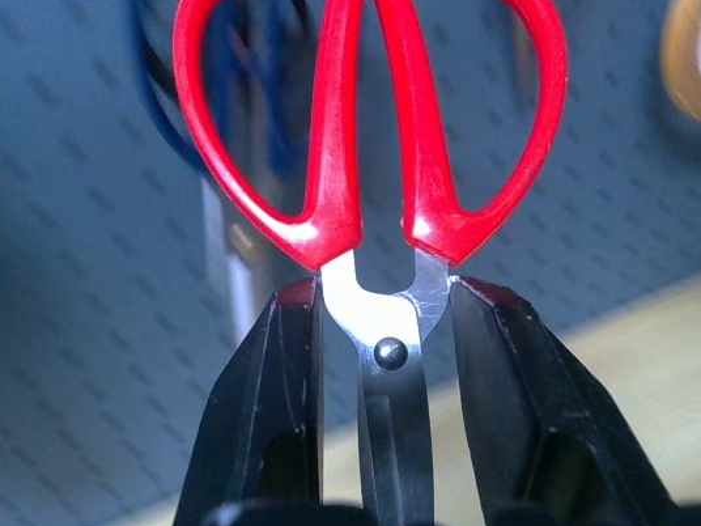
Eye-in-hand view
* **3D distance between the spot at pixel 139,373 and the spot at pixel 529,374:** 25.0 cm.
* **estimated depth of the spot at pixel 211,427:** 7.0 cm.
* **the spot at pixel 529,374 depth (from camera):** 7.3 cm.
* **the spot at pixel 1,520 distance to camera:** 30.2 cm.
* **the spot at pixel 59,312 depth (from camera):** 24.5 cm.
